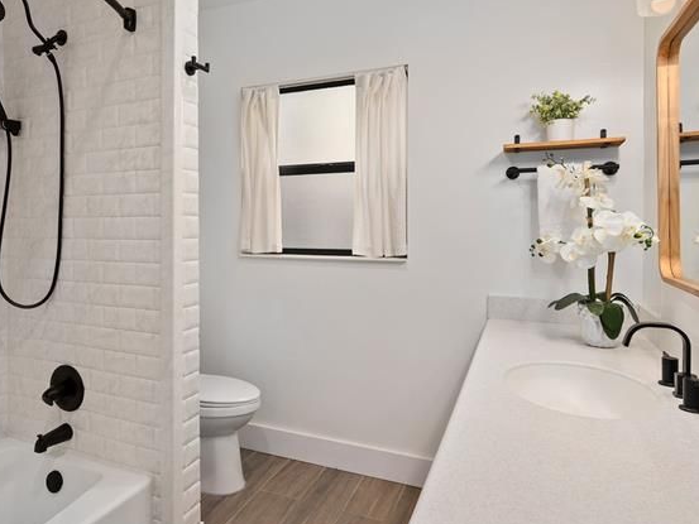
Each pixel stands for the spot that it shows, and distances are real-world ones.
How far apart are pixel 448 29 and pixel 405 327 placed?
144 cm

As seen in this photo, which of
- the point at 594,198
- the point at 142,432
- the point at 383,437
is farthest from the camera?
the point at 383,437

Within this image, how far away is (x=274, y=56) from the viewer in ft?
8.87

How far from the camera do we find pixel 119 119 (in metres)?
1.69

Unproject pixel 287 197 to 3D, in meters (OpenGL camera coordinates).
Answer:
(-0.38, 0.37, -2.84)

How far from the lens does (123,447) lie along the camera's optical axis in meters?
1.76

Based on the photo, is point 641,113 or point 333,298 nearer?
point 641,113

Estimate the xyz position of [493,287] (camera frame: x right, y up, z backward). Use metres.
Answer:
(0.62, -0.10, -2.45)

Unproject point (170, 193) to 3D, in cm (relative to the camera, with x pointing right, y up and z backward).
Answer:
(-62, 23, -162)

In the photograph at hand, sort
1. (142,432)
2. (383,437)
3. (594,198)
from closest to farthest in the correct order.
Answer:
(142,432) → (594,198) → (383,437)

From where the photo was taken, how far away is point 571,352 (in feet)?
6.25

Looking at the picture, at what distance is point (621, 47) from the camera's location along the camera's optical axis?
88.8 inches

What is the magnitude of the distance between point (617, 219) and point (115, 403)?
1.88m

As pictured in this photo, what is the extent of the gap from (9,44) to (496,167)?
2199 millimetres

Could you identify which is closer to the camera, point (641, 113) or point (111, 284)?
point (111, 284)

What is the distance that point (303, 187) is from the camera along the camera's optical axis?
9.24 ft

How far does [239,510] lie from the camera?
2250mm

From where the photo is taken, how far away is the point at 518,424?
1189 mm

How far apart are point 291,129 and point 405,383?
1473 mm

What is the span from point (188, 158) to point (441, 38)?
4.72 feet

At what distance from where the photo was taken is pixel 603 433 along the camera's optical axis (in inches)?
46.4

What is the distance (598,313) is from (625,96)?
0.95 metres

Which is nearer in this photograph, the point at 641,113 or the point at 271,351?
the point at 641,113
